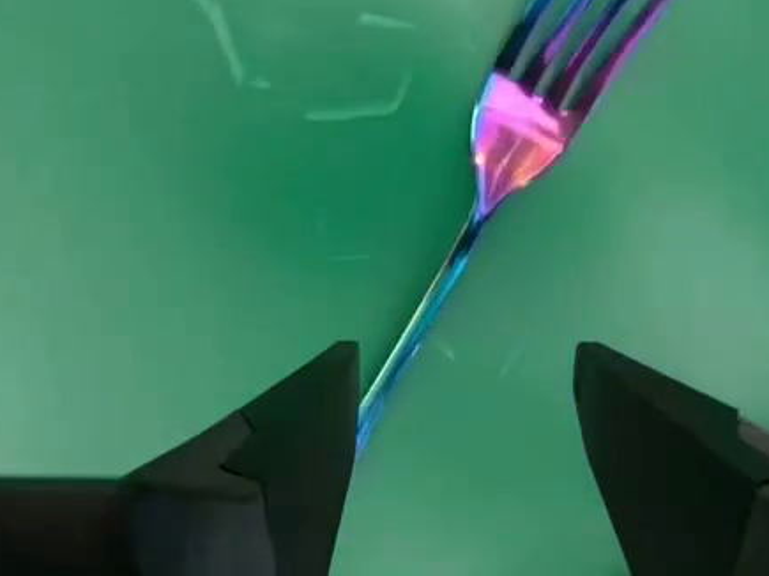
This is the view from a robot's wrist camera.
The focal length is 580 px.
<question>move needed by the fingertips to reach the fork located at 510,135, gripper frame
(in millimeters) Reply in plain English.</question>
<answer>About 10 mm to the right, 38 mm up and 29 mm forward.</answer>
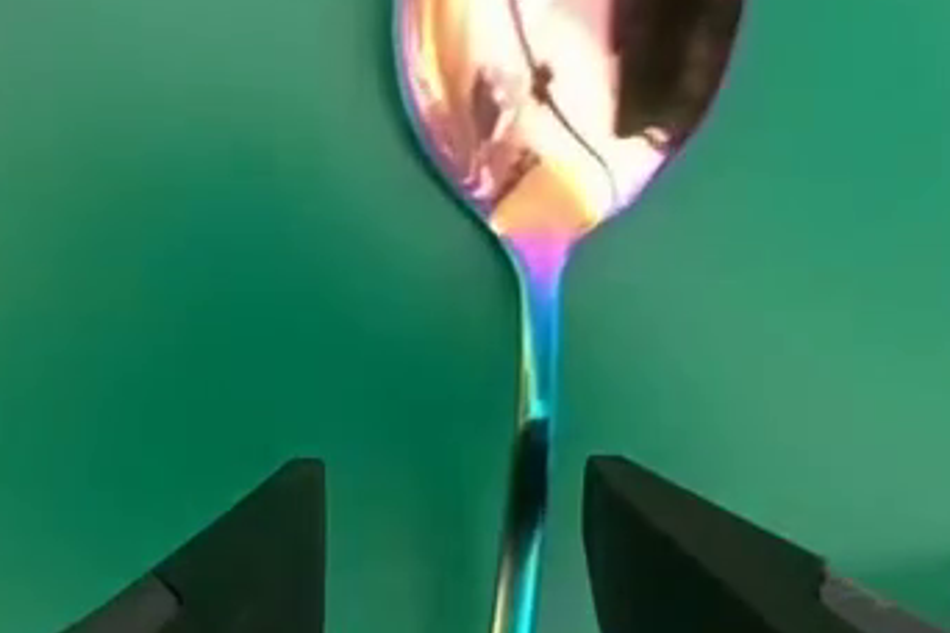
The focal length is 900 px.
<question>move needed by the fingertips to reach the iridescent spoon located at 570,18, gripper frame
(in millimeters) Reply in plain English.</question>
<answer>About 14 mm to the right, 52 mm up and 20 mm forward.</answer>
